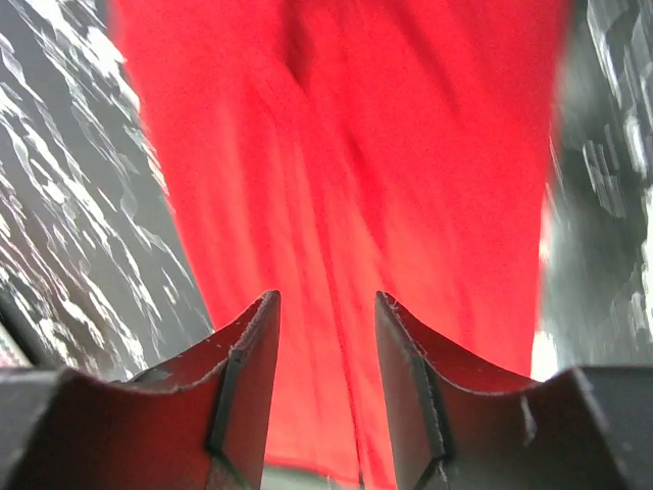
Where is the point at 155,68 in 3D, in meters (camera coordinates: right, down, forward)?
(-0.108, -0.112, 0.245)

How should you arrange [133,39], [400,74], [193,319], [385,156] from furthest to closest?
[193,319]
[133,39]
[385,156]
[400,74]

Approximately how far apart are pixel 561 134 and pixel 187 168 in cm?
22.3

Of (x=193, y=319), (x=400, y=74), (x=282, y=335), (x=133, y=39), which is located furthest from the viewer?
(x=193, y=319)

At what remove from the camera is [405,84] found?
0.19m

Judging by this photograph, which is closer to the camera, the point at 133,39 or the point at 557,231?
the point at 557,231

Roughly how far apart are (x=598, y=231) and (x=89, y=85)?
32.8cm

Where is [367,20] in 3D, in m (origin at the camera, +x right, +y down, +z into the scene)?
(0.018, -0.108, 0.187)

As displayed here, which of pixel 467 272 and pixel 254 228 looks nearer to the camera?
pixel 467 272

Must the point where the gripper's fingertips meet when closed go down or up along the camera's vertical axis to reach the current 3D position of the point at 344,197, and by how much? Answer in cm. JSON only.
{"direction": "up", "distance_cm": 5.0}

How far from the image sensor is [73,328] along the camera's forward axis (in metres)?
0.45

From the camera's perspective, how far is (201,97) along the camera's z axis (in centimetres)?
24.0

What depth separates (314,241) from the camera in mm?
259

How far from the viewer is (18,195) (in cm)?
36.7

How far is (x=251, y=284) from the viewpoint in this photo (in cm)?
30.5

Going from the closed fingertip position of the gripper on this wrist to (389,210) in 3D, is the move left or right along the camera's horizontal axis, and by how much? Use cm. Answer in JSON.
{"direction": "right", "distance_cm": 3.5}

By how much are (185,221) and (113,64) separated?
4.41 inches

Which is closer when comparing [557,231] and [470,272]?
[557,231]

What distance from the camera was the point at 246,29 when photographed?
0.21m

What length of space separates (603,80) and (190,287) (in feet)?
1.02

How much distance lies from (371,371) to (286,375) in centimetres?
8.5

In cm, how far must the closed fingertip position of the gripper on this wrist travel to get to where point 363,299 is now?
12.4

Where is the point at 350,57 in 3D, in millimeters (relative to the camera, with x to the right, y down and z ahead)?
(10, -95, 197)

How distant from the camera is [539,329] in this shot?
23.9cm

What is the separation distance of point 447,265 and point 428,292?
0.078ft

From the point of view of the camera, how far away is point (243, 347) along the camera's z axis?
9.3 centimetres

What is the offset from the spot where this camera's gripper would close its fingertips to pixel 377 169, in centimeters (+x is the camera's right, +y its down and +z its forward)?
(2.7, -6.3, 7.2)
